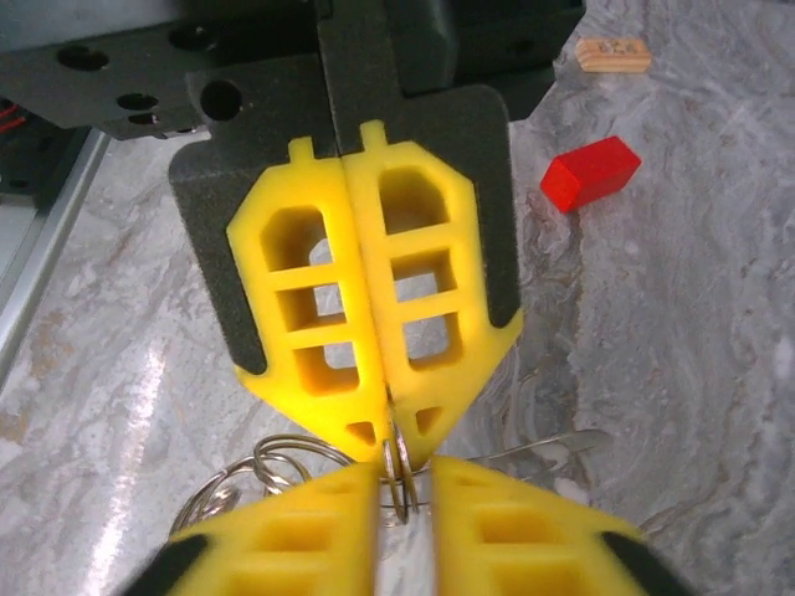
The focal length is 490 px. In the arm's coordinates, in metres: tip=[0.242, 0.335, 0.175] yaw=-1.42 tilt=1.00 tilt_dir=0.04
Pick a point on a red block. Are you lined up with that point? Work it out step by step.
Red block: pixel (594, 170)
Spot straight below the gripper: (352, 547)
Offset right in the image ≈ 0.153 m
Offset up in the image ≈ 0.224 m
Image right, in the arm's axes = (cos(yaw), sin(yaw)) = (cos(-1.42), sin(-1.42)) = (0.150, -0.989)
Image up, in the arm's axes = (-sin(yaw), cos(yaw)) = (0.989, 0.150)
Move = offset right · image right + offset up · image up = 0.153 · (0.150, -0.989) + 0.224 · (0.989, 0.150) = (0.244, -0.118) m
Goal = tip + move = (0.242, 0.335) + (0.244, -0.118) = (0.486, 0.217) m
Distance to move = √(0.244² + (-0.118)²) = 0.271 m
Lined up (within 0.02 m)? 0.271 ≥ 0.02, so no
